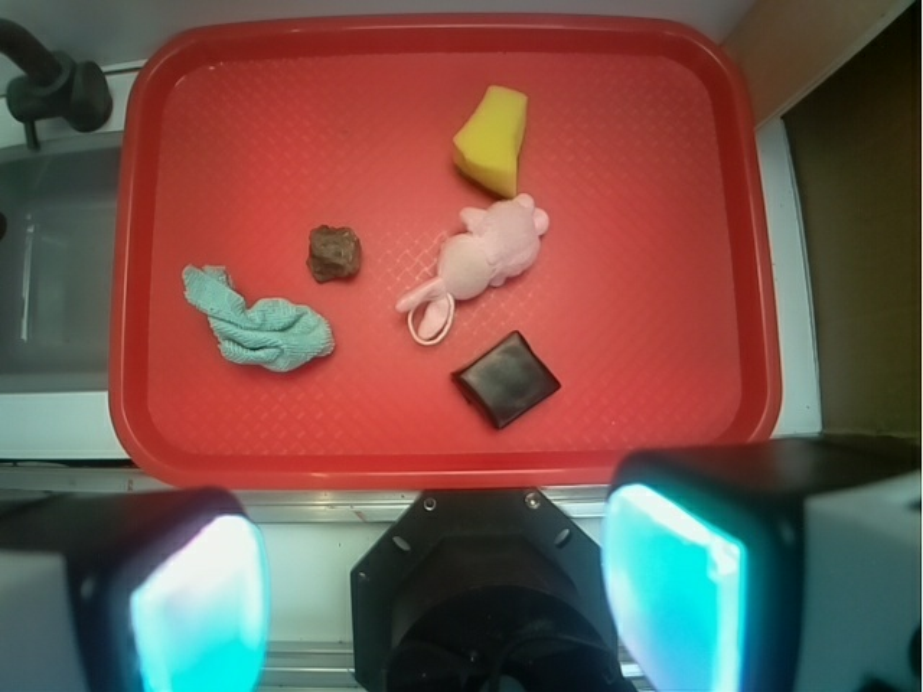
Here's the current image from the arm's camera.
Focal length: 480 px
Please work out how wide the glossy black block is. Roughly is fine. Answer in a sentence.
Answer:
For the glossy black block, the width is 5 cm.
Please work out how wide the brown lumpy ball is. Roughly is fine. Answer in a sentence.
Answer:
For the brown lumpy ball, the width is 3 cm.
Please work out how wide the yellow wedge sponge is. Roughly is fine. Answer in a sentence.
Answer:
For the yellow wedge sponge, the width is 4 cm.
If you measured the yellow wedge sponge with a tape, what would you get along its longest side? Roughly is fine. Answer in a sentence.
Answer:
The object referred to as the yellow wedge sponge is roughly 6 cm long.
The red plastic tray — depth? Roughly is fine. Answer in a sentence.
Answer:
The red plastic tray is at a depth of 29 cm.
